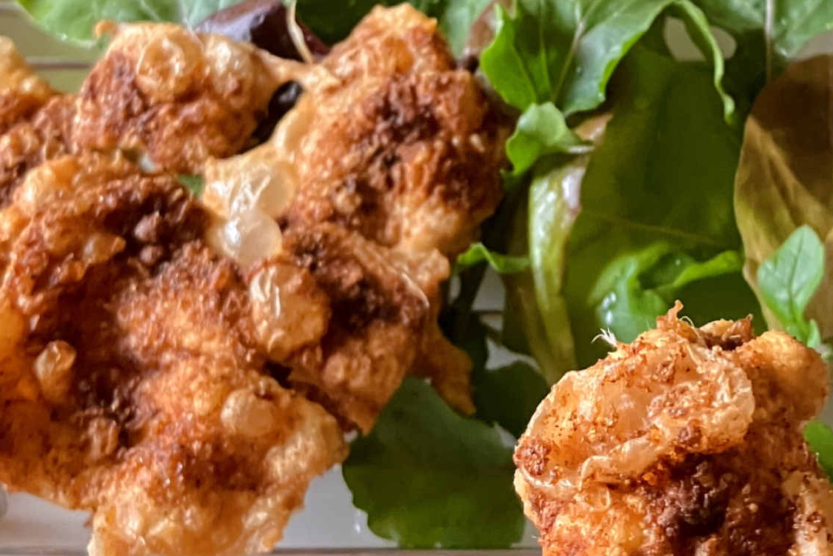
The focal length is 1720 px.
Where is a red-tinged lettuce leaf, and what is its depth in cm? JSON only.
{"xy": [814, 176], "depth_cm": 25.0}
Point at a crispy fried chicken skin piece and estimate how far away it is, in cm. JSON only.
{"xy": [176, 280], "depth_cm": 23.5}
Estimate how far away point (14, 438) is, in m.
0.23
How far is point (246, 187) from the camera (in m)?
0.24
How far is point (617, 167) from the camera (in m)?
0.25
